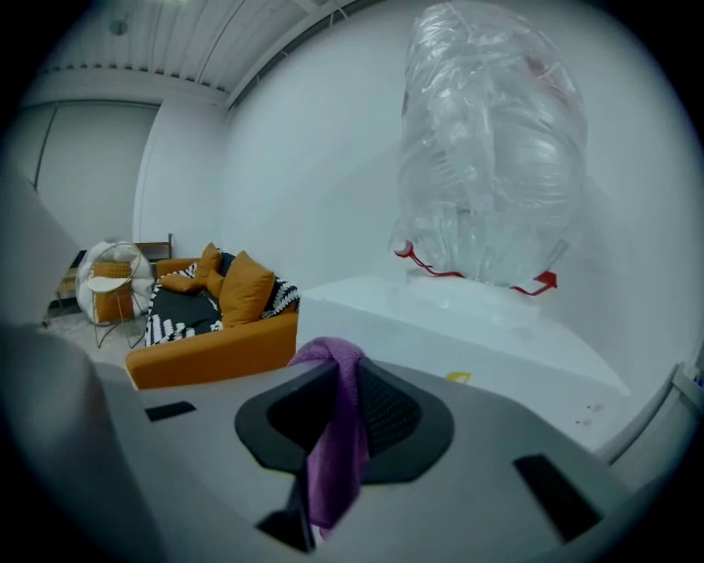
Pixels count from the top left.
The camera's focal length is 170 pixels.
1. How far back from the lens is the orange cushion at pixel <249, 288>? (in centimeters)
61.8
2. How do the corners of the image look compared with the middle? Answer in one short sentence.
The corners are black, while the middle shows the room.
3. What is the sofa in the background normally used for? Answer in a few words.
Sitting or lounging on
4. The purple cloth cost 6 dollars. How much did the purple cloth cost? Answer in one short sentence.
The purple cloth cost 6 dollars.
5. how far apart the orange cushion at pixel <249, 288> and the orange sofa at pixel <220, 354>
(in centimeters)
28.1
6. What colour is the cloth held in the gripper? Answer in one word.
Purple
